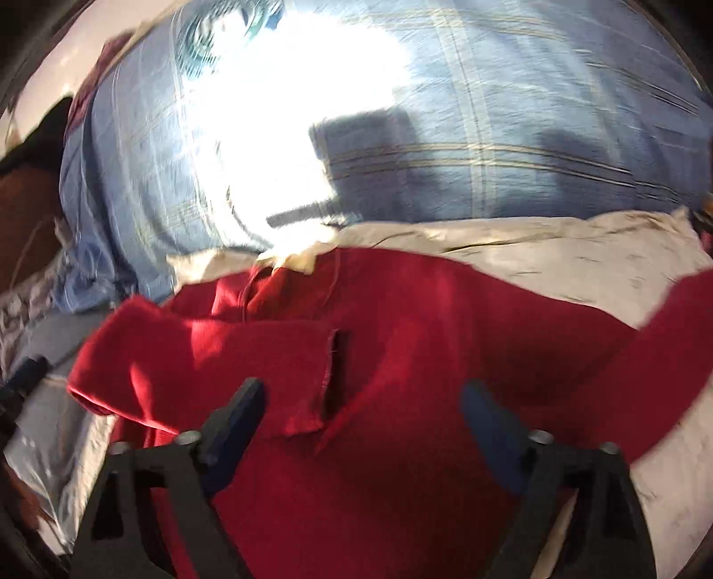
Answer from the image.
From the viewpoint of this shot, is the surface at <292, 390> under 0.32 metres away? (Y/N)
Y
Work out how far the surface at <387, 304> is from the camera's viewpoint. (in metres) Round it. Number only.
0.19
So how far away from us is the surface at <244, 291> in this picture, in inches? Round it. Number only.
10
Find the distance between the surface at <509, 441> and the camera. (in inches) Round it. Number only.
3
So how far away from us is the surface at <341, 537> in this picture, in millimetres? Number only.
99
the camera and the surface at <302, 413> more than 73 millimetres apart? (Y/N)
Y
